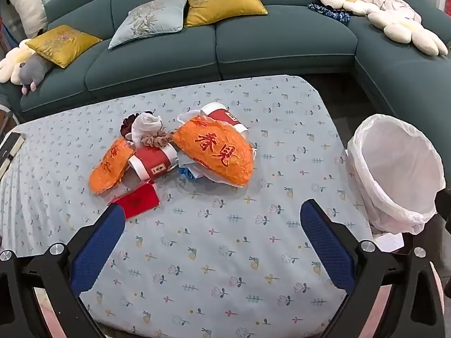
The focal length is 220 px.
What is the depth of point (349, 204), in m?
0.30
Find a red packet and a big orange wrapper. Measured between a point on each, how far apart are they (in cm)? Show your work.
Red packet: pixel (143, 198), depth: about 38.1 cm
Big orange wrapper: pixel (213, 143), depth: about 35.6 cm
Gap across the image: about 16.8 cm
Depth gap = 38.1 - 35.6 = 2.5 cm
Distance = sqrt(gap across the image^2 + depth gap^2) = sqrt(16.8^2 + 2.5^2) = 17.0 cm
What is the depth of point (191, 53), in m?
0.91
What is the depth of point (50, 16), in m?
1.24
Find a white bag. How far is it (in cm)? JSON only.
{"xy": [395, 165], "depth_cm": 41.0}
